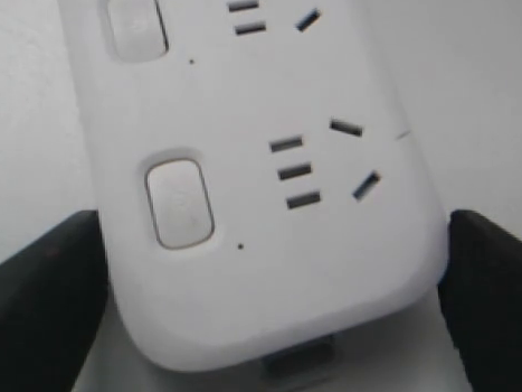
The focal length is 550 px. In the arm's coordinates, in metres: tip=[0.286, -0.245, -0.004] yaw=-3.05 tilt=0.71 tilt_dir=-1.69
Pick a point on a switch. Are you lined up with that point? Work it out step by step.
Switch: at (178, 203)
Spot straight below the gripper: (280, 273)
Error right in the image ~ -0.023 m
Error up in the image ~ 0.010 m
Image right, in the arm's axes = (cos(yaw), sin(yaw)) = (cos(-3.05), sin(-3.05)) = (-0.996, -0.091)
Image up, in the arm's axes = (-sin(yaw), cos(yaw)) = (0.091, -0.996)
Move = error right * image right + error up * image up = -0.023 * (-0.996, -0.091) + 0.010 * (0.091, -0.996) = (0.024, -0.008) m
New position = tip + move = (0.286, -0.245) + (0.024, -0.008) = (0.310, -0.253) m
Length of the move = sqrt(0.024**2 + (-0.008)**2) = 0.025 m
Lined up (within 0.02 m)? 0.025 >= 0.02, so no
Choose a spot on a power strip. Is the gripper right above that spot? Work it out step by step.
Power strip: at (252, 94)
Spot straight below the gripper: (280, 273)
Error right in the image ~ -0.010 m
Error up in the image ~ 0.032 m
Image right, in the arm's axes = (cos(yaw), sin(yaw)) = (cos(-3.05), sin(-3.05)) = (-0.996, -0.091)
Image up, in the arm's axes = (-sin(yaw), cos(yaw)) = (0.091, -0.996)
Move = error right * image right + error up * image up = -0.010 * (-0.996, -0.091) + 0.032 * (0.091, -0.996) = (0.013, -0.031) m
New position = tip + move = (0.286, -0.245) + (0.013, -0.031) = (0.299, -0.276) m
Length of the move = sqrt(0.013**2 + (-0.031)**2) = 0.034 m
Lined up (within 0.02 m)? 0.034 >= 0.02, so no
